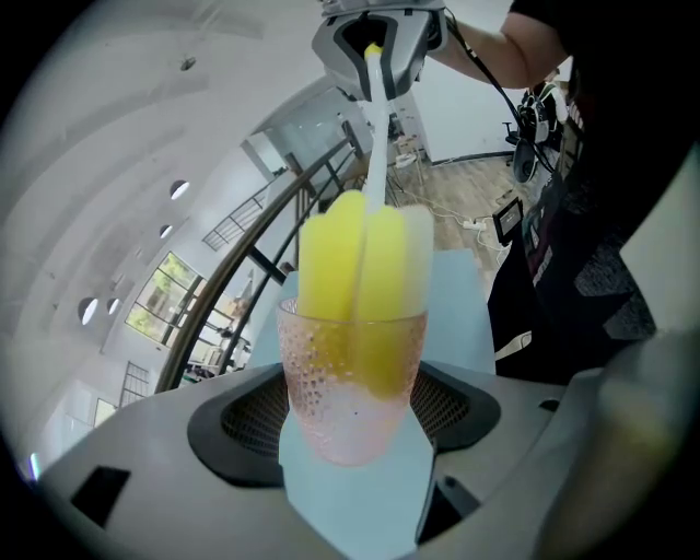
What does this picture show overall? A gripper's wide-angle camera view shows a pinkish textured clear cup with yellow and whitish rounded pieces in it, above a light blue surface, with a person, a railing and a bright room around it.
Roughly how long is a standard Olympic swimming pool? A standard Olympic swimming pool is 50 metres long.
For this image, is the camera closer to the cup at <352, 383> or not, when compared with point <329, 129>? yes
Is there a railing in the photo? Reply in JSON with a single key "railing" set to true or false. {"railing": true}
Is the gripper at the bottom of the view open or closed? Closed around the cup
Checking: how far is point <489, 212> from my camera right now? 1.4m
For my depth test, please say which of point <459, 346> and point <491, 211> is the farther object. point <491, 211>
